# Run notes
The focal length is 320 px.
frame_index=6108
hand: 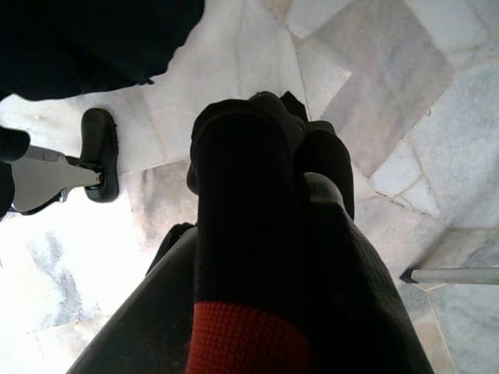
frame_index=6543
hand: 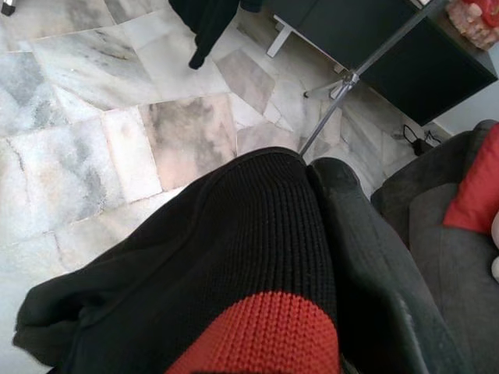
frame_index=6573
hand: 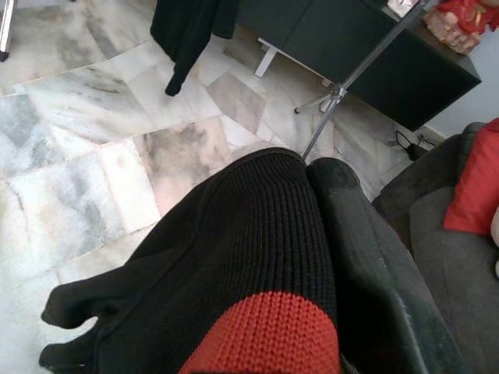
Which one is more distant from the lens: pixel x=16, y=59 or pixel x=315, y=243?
Pixel x=16, y=59.

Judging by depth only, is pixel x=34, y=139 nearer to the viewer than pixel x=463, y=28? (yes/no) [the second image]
Yes.

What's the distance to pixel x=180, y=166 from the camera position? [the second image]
Roughly 100.7 centimeters.

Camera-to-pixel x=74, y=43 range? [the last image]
Roughly 113.8 centimeters.

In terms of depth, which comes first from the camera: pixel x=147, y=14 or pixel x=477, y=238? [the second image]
Pixel x=477, y=238.

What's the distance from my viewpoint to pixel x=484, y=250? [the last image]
Roughly 87.4 centimeters.

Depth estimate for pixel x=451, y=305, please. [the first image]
Roughly 68.2 centimeters.

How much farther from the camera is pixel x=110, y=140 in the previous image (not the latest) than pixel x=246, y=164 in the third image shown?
84.0 centimeters.

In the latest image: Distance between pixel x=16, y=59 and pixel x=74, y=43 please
Roughly 20.7 centimeters.

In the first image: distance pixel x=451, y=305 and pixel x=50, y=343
Roughly 94.1 centimeters.

